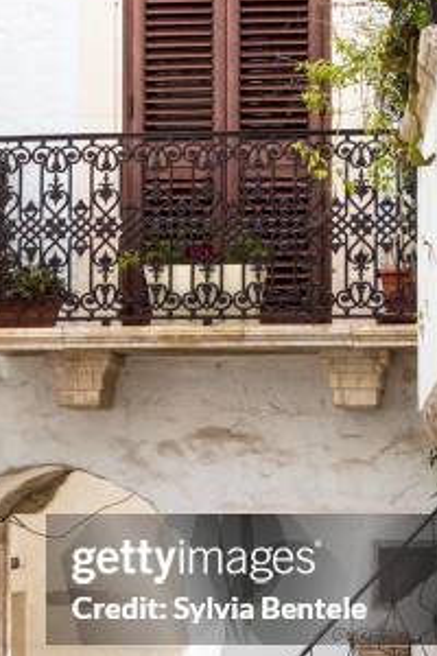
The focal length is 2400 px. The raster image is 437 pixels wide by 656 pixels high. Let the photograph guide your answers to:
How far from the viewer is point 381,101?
12.7m

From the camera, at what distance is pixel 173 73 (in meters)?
15.3

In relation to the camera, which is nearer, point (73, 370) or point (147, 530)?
point (73, 370)

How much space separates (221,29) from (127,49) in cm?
61

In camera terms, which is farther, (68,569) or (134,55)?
(68,569)

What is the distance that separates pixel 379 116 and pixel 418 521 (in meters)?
3.52

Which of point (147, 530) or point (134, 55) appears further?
point (147, 530)

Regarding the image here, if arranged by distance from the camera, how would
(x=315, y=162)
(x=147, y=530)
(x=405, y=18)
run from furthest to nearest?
(x=147, y=530) → (x=315, y=162) → (x=405, y=18)

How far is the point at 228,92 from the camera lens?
15.2m

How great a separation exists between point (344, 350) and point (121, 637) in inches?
317

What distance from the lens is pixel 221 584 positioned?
15379 millimetres

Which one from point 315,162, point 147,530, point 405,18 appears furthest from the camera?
point 147,530

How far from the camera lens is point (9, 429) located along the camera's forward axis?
15.3 metres

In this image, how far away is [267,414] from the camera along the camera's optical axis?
15.2 metres

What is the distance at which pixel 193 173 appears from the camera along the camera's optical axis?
1483 cm

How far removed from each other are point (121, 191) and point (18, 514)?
6.44 m

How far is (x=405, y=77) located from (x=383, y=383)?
329cm

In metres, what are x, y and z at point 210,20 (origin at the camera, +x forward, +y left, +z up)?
(15.33, 0.05, 1.96)

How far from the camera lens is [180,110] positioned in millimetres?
15228

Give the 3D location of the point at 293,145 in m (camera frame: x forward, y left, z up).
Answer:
(14.56, -0.46, 1.10)

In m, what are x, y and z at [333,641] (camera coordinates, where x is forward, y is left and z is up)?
(14.80, -0.71, -1.93)

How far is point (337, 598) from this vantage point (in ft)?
49.6

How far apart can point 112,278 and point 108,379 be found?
0.64 metres
